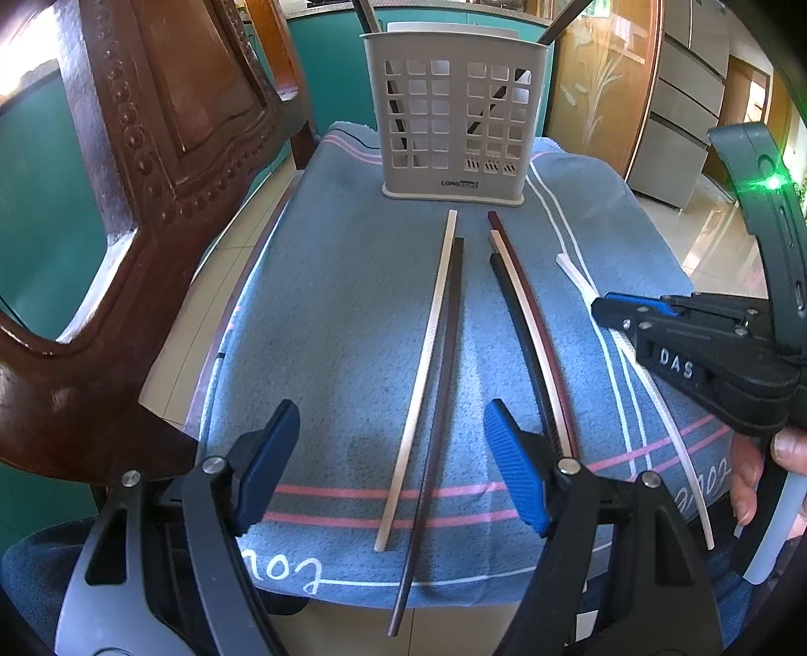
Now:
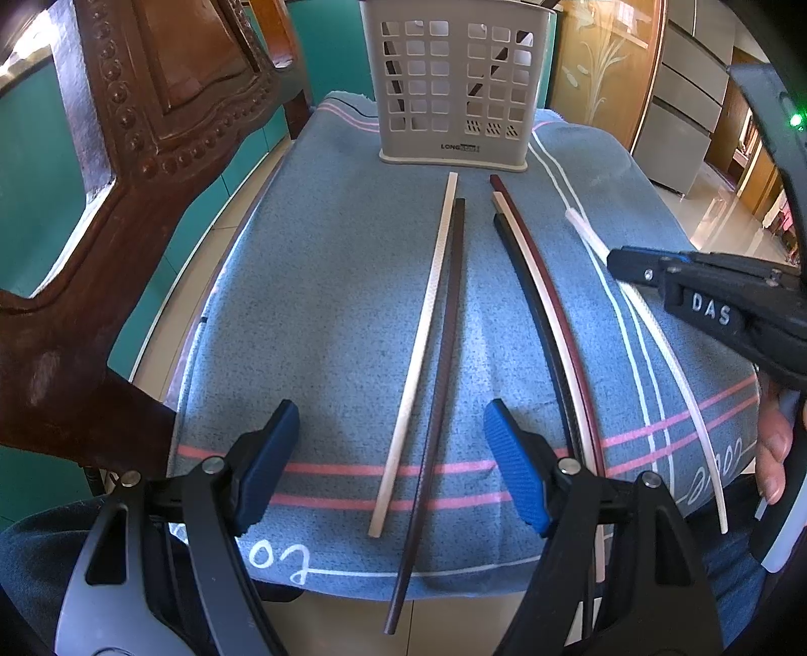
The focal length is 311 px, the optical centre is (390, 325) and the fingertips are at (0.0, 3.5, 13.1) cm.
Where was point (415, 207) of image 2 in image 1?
[415, 247]
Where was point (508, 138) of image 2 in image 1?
[506, 173]
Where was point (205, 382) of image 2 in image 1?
[225, 414]
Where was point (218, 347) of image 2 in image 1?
[236, 384]
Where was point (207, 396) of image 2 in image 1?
[227, 427]
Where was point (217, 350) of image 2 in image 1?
[235, 386]
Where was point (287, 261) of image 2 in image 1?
[296, 303]
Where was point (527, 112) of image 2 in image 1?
[524, 148]
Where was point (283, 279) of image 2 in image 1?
[293, 320]
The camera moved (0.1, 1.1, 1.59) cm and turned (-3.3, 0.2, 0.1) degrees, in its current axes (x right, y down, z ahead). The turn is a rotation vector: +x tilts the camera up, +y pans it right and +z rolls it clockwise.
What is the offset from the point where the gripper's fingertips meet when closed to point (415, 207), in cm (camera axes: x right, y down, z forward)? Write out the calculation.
Match in image 1: (415, 247)
Lens distortion: too large to triangulate
Depth ≈ 20.5 cm
Right of the camera ≈ 1.7 cm
Down from the camera ≈ -8.2 cm
Offset = (right, down, depth) − fingertips = (1.7, -8.2, 20.5) − (0.0, 3.5, 13.1) = (1.7, -11.7, 7.4) cm
Would the fingertips close on that exact spot? no
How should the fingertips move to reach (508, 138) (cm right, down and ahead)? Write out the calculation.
Match in image 1: (506, 173)
Lens distortion: too large to triangulate
Depth ≈ 21.2 cm
Right of the camera ≈ 9.9 cm
Down from the camera ≈ -15.7 cm
Offset = (right, down, depth) − fingertips = (9.9, -15.7, 21.2) − (0.0, 3.5, 13.1) = (9.9, -19.2, 8.1) cm
Would the fingertips close on that exact spot? no
